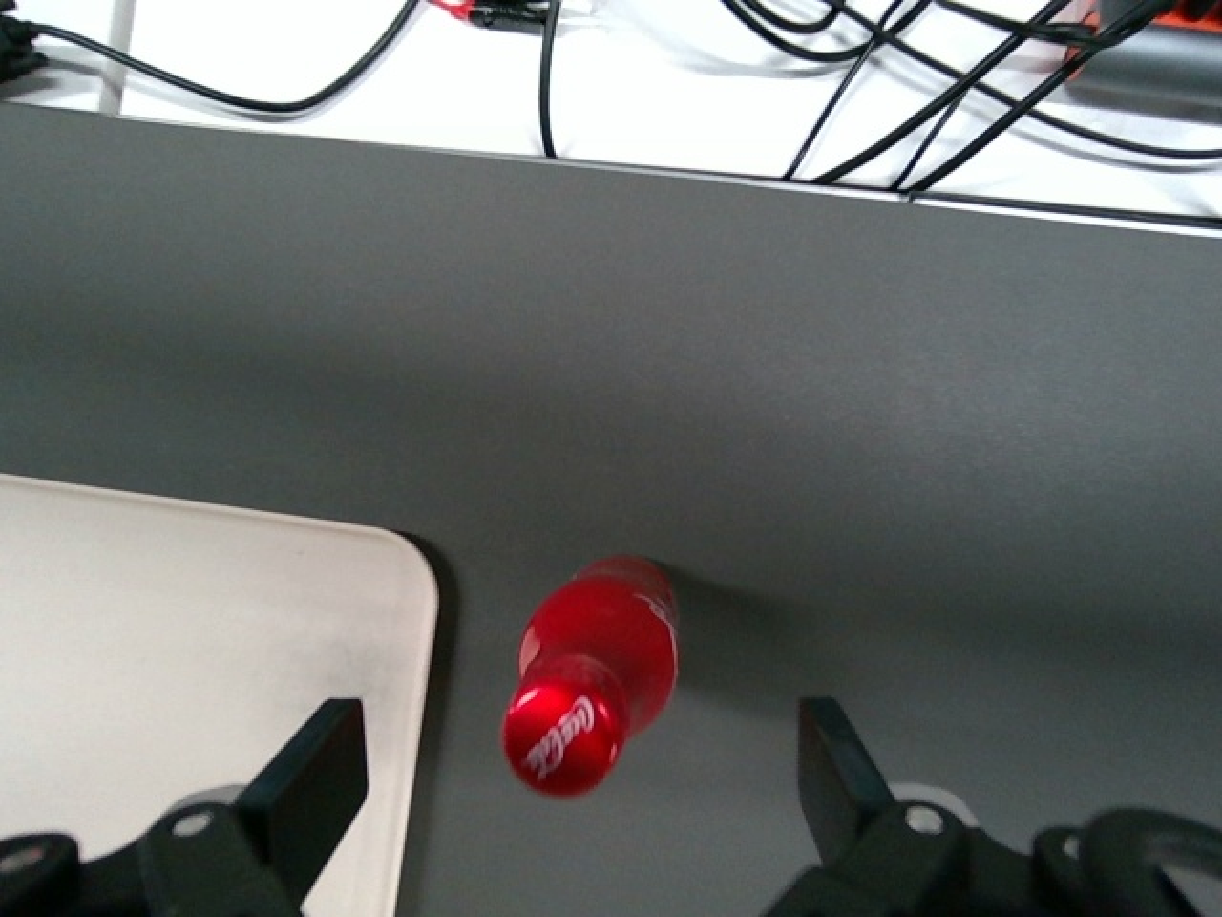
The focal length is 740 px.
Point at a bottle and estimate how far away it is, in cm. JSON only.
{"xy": [596, 698], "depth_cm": 16.4}
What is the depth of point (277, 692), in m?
0.35
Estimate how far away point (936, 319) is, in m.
0.34
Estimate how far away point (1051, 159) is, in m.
0.35
